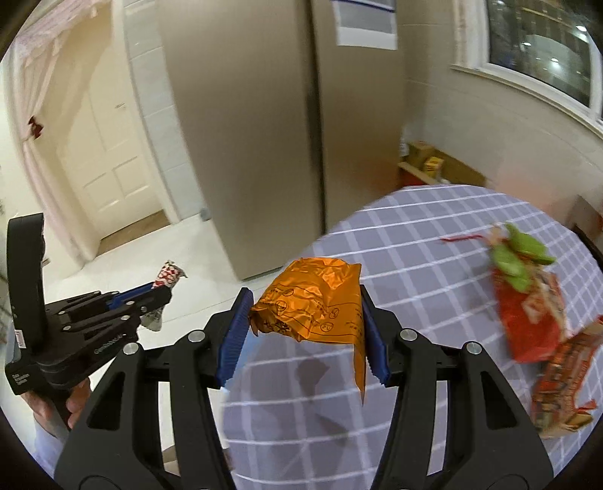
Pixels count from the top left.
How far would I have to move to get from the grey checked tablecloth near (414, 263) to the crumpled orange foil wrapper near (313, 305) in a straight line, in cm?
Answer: around 16.0 cm
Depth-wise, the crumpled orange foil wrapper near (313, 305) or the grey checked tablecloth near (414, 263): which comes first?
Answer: the crumpled orange foil wrapper
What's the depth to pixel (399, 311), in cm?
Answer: around 18.1 cm
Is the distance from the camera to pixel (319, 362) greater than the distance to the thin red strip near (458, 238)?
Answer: no
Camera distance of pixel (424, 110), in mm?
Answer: around 1141 mm
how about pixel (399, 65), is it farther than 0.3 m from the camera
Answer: yes
